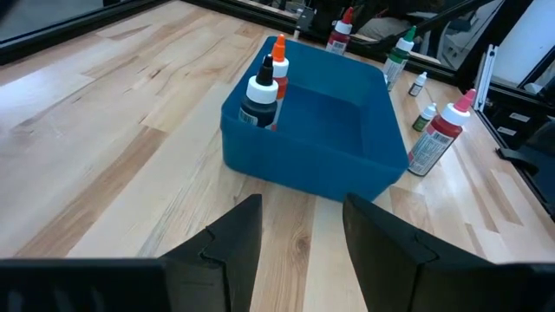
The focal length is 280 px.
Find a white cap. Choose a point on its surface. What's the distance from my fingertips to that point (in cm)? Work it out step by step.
Where the fingertips would meet: at (305, 207), depth ≈ 11.0 cm
White cap: at (261, 94), depth ≈ 24.6 cm
Ahead = object depth − fingertip depth = 24.6 − 11.0 = 13.6 cm
Right of the fingertips ≈ -2.6 cm
Down from the fingertips ≈ -7.6 cm
Distance = √(ahead² + right² + down²) = √(13.6² + (-2.6)² + (-7.6)²) = 15.8 cm
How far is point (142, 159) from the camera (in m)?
0.283
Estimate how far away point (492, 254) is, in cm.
30.0
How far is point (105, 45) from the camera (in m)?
0.433
